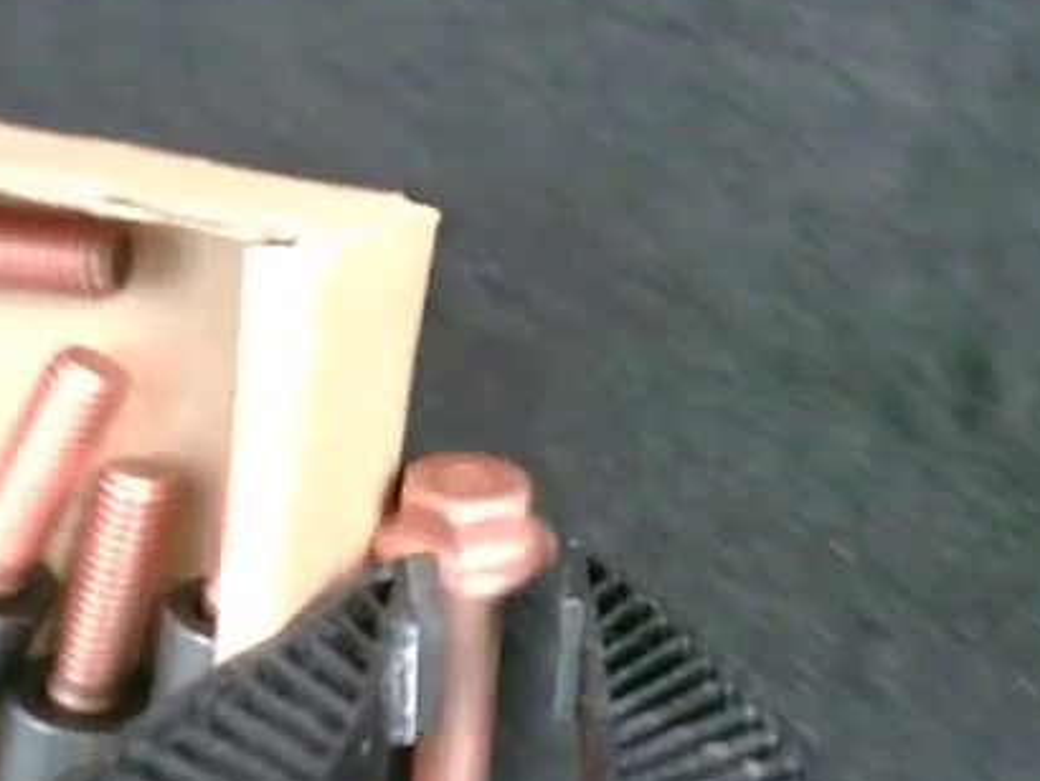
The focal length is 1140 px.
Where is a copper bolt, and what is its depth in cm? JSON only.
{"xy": [67, 412], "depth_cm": 13.9}
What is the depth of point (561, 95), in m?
0.135
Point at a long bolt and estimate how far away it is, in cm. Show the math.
Pixel: (107, 589)
Opposite edges: (79, 712), (142, 459)
Span in pixels = sqrt((142 - 79)^2 + (712 - 459)^2) = 261 px
Actual span ≈ 3.4 cm
Distance = focal length * actual span / span in pixels = 1140 * 3.4 / 261 = 14.9 cm
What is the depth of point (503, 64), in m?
0.135
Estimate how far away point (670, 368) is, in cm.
14.3
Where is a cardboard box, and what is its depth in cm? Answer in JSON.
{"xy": [265, 323], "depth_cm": 11.0}
